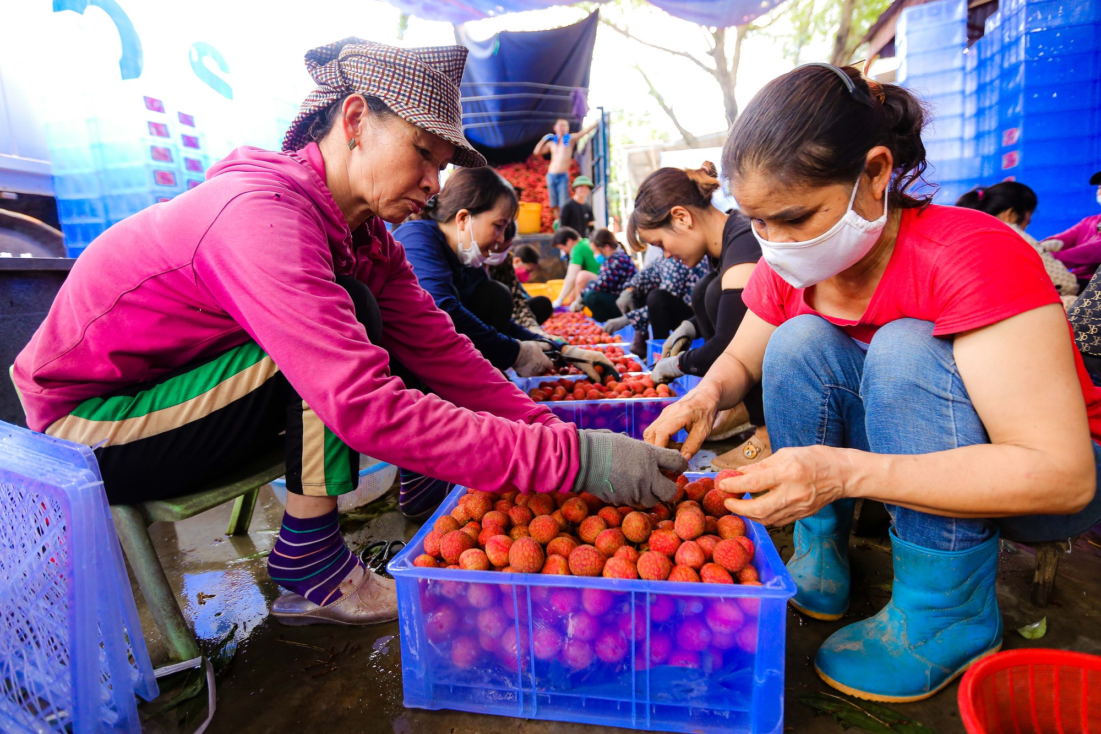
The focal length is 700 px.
The Euclidean distance from the teal rubber boot @ (918,627) to the plaid bucket hat @ (393,86) measures 92 cm.
The range from the camera to the blue plastic crate @ (595,683) is 78 cm.
